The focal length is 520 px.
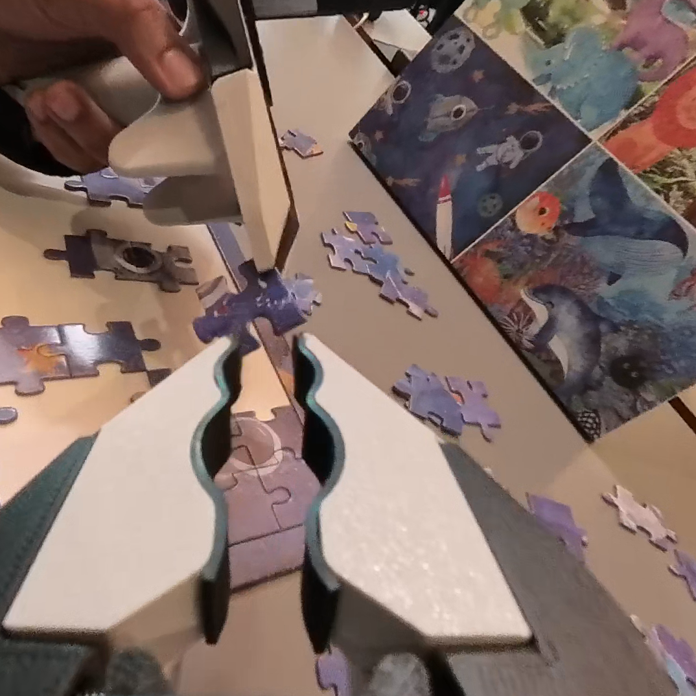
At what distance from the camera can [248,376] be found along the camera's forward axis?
23.9cm

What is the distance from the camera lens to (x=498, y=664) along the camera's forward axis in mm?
61

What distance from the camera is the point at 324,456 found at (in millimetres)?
101

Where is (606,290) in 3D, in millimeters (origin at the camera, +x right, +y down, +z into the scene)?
(150, -31, 346)

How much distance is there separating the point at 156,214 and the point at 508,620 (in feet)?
0.63

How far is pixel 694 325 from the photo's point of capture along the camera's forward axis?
32.2 centimetres

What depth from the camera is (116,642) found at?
0.06 metres

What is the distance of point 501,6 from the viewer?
40.2cm

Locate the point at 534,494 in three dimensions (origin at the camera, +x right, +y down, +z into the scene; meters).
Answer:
(0.094, 0.078, 0.286)

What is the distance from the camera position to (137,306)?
23.2cm

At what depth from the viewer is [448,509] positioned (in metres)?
0.08

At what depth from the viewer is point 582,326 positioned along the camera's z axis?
0.35 meters

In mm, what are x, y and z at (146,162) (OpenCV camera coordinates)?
(-71, -63, 177)
